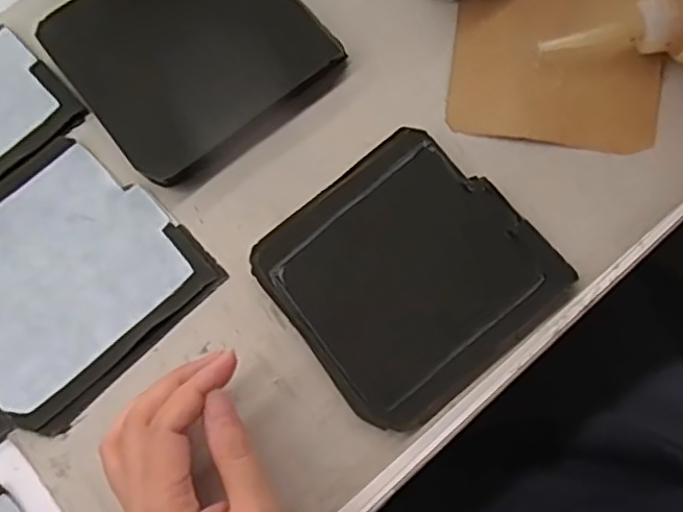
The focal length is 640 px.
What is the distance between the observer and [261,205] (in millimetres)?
387

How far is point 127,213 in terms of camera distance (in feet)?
1.274

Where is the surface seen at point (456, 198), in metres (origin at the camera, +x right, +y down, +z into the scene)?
(0.067, -0.033, 0.365)

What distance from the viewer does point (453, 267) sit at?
0.359 m

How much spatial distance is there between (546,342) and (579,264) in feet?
0.160

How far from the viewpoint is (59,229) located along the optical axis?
0.387m

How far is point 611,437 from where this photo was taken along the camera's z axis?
1.560ft

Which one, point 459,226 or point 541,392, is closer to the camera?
point 459,226

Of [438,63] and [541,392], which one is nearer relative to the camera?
[438,63]

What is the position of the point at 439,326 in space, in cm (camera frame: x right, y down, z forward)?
(5.6, 3.9, 35.4)

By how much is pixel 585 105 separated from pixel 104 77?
287 mm

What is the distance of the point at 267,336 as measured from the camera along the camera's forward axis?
0.371m

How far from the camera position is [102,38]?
0.394 metres

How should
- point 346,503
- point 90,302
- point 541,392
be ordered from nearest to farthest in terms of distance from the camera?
point 346,503 < point 90,302 < point 541,392

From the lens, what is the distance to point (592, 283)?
358 mm

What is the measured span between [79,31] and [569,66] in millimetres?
295

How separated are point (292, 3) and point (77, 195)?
172 millimetres

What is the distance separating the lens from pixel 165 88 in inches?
15.31

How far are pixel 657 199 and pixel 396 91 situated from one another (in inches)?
6.70

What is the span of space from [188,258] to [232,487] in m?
0.138

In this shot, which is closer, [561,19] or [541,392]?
[561,19]

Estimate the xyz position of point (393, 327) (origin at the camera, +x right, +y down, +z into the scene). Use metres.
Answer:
(0.030, 0.040, 0.358)

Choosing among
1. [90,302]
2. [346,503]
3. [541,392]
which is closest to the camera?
[346,503]
